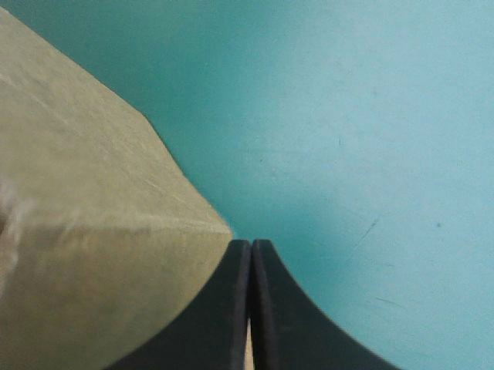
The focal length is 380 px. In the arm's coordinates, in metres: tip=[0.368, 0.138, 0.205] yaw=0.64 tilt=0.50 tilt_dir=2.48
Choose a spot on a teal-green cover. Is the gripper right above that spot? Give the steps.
Teal-green cover: at (347, 154)
Spot straight below the gripper: (275, 241)
Gap right in the picture ≈ 0.046 m
Gap up in the picture ≈ 0.055 m
Picture right, in the arm's axes = (cos(yaw), sin(yaw)) = (cos(0.64), sin(0.64)) = (0.802, 0.597)
Picture up, in the arm's axes = (-sin(yaw), cos(yaw)) = (-0.597, 0.802)
Move = gap right × picture right + gap up × picture up = 0.046 × (0.802, 0.597) + 0.055 × (-0.597, 0.802) = (0.004, 0.072) m
Goal = tip + move = (0.368, 0.138) + (0.004, 0.072) = (0.372, 0.210) m
Distance to move = √(0.004² + 0.072²) = 0.072 m
Lined up (within 0.02 m)? 0.072 ≥ 0.02, so no
